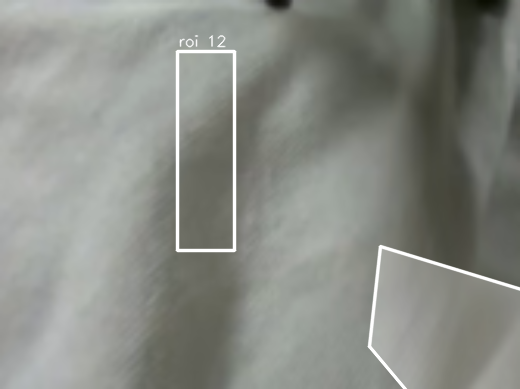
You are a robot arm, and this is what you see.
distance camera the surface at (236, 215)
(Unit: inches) Roughly 3.4 inches from the viewpoint.
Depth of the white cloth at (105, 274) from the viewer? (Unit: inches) About 3.4 inches from the camera.
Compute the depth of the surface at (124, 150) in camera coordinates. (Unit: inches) Somewhere near 3.7 inches.
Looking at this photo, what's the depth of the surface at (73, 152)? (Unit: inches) Maybe 3.8 inches.
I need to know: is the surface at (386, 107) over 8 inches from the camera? No
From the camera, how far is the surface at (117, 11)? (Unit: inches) Somewhere near 4.2 inches.
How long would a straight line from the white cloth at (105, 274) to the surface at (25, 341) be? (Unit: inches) approx 0.5 inches
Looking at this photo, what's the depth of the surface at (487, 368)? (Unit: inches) 2.7 inches, roughly.
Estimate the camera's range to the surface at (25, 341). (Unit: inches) Approximately 3.4 inches.
